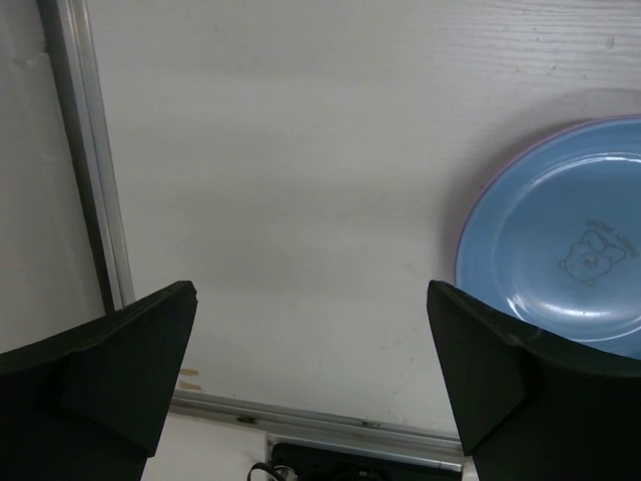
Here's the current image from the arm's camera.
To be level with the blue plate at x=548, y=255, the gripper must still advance 0.094 metres.
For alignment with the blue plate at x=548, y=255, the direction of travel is right.
